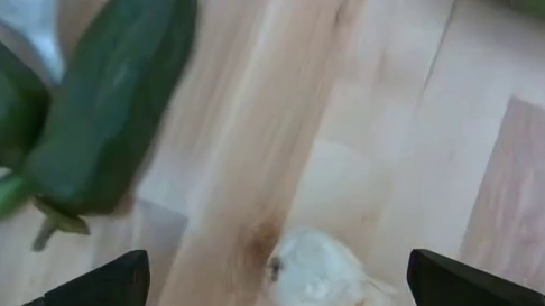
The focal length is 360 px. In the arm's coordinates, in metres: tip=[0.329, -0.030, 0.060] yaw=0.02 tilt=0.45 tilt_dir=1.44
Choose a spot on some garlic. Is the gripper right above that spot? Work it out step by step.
Garlic: at (321, 287)
Going straight down, the gripper lands at: (257, 258)
Error right in the picture ≈ 0.020 m
Error up in the picture ≈ -0.009 m
Picture right, in the arm's axes = (cos(yaw), sin(yaw)) = (cos(0.02), sin(0.02)) = (1.000, 0.020)
Picture up, in the arm's axes = (-sin(yaw), cos(yaw)) = (-0.020, 1.000)
Move = error right × picture right + error up × picture up = 0.020 × (1.000, 0.020) + (-0.009) × (-0.020, 1.000) = (0.020, -0.009) m
New position = tip + move = (0.329, -0.030) + (0.020, -0.009) = (0.349, -0.039) m
Distance to move = √(0.020² + (-0.009)²) = 0.022 m
Lined up (within 0.02 m)? 0.022 ≥ 0.02, so no
